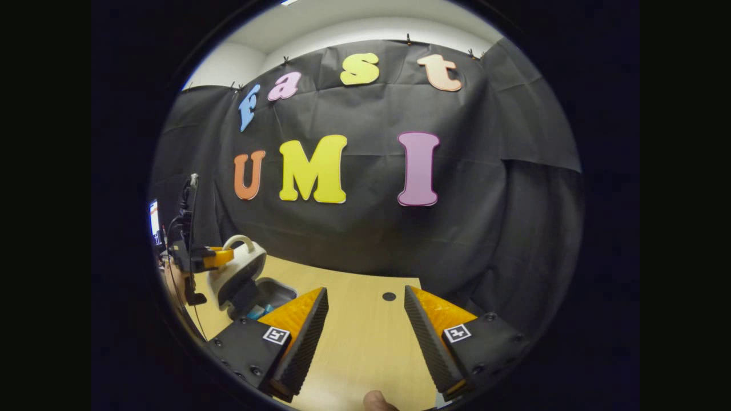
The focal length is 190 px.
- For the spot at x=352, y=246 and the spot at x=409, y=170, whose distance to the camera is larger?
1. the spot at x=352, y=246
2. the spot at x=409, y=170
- 1
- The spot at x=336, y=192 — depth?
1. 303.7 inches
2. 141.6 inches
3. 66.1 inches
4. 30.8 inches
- 4
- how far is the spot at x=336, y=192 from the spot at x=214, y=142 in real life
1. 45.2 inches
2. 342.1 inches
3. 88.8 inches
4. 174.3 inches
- 1
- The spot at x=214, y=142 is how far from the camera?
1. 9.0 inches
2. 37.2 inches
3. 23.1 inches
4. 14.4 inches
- 2
